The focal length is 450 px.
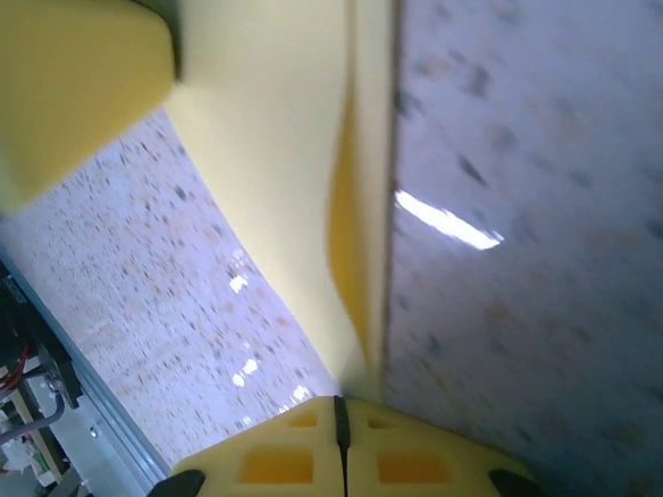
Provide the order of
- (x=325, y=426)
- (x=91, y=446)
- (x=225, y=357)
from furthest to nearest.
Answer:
(x=91, y=446) → (x=225, y=357) → (x=325, y=426)

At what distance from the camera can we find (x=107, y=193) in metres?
0.146

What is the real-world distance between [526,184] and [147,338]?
0.166 m

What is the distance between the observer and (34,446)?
2.029 m

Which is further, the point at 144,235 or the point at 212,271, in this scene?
the point at 144,235

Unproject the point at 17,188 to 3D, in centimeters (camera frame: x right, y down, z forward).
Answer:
(-4.8, -0.9, 6.9)

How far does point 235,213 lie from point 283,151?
2.5 centimetres

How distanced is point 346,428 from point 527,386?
0.100 ft

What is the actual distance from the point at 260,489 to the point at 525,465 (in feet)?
0.126

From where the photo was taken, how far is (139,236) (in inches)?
5.56

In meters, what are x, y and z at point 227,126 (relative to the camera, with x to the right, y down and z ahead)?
(-0.019, -0.023, 0.084)

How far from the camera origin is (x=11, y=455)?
2.204 meters

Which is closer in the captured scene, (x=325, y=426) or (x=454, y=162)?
(x=454, y=162)

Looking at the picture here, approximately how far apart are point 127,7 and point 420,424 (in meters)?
0.085

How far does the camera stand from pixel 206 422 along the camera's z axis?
0.545 ft

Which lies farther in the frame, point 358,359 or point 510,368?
point 358,359

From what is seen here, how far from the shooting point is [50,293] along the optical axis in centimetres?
29.6

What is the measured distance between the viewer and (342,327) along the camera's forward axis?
83 millimetres

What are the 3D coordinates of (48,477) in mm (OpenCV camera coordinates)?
(-1306, 1056, 2032)

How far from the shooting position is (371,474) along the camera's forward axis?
6.1 cm

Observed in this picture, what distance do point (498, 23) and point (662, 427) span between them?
48mm

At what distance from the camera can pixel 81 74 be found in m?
0.069

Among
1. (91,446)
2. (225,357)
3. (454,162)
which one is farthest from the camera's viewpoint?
(91,446)
